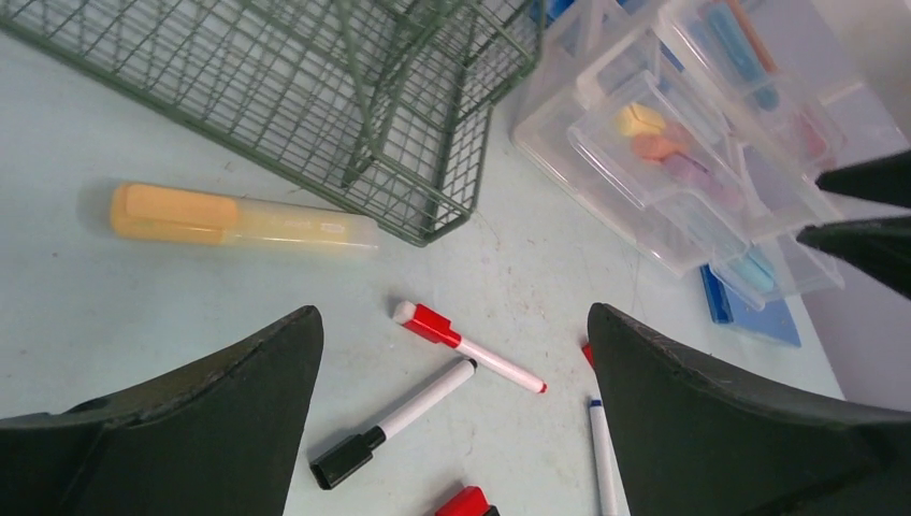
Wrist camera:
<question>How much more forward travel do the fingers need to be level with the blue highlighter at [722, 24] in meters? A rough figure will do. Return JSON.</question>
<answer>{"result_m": 0.23}</answer>
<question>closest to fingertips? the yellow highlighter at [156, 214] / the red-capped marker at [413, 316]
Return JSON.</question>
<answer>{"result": "red-capped marker"}</answer>
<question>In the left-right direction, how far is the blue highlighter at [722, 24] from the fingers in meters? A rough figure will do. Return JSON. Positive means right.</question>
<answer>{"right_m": 0.18}</answer>
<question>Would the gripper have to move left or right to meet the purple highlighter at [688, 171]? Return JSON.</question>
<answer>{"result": "right"}</answer>
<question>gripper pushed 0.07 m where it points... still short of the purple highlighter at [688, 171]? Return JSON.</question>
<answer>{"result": true}</answer>
